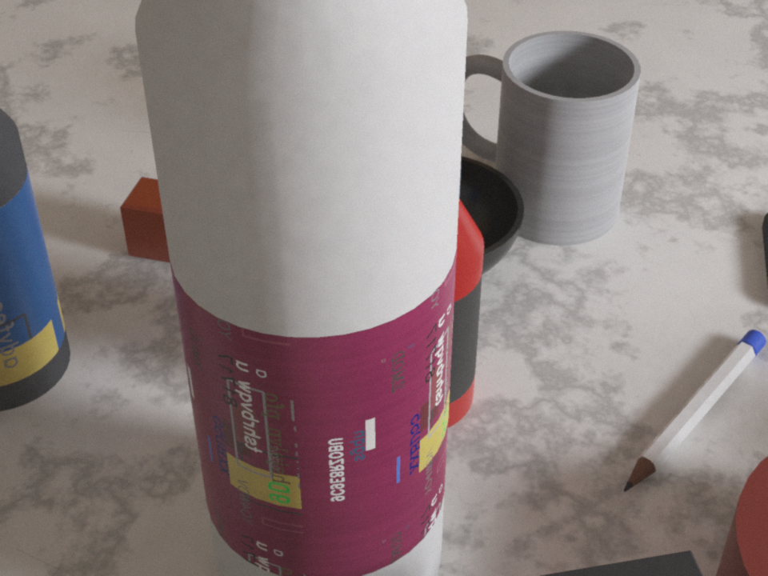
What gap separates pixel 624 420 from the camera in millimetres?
526

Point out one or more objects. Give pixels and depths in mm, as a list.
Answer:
- mug [560, 134]: 573 mm

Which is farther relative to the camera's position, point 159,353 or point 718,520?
point 159,353

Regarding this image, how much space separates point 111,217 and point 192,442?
0.168 m

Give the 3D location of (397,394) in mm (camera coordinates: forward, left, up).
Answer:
(368, -4, -32)

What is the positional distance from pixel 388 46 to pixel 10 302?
0.869 feet

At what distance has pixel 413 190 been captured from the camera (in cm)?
32.1

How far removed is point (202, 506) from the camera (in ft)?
1.611

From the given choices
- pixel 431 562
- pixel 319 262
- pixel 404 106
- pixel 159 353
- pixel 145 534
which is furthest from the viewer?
pixel 159 353

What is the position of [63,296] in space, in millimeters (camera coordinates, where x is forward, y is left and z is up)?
(588, 155, -4)

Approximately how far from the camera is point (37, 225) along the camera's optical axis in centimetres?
50.2

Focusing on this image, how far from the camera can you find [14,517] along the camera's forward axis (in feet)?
1.598

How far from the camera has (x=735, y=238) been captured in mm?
621

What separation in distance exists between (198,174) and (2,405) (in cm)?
25.8

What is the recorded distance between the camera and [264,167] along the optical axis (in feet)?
0.995

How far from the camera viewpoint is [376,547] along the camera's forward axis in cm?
41.1

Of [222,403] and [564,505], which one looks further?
[564,505]

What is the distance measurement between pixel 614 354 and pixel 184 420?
197 mm
